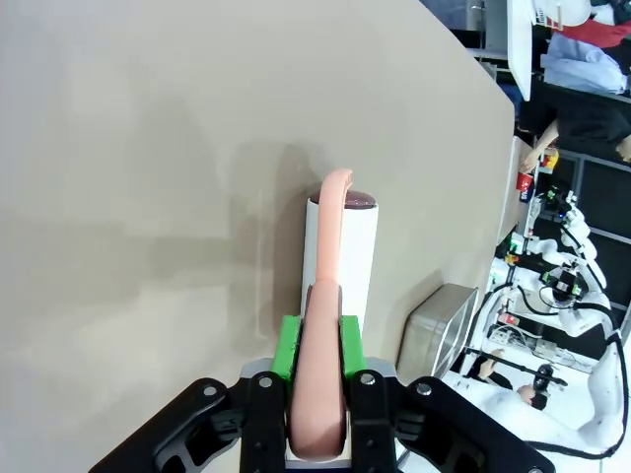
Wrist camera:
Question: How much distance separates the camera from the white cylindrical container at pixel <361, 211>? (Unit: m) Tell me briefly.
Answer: 0.207 meters.

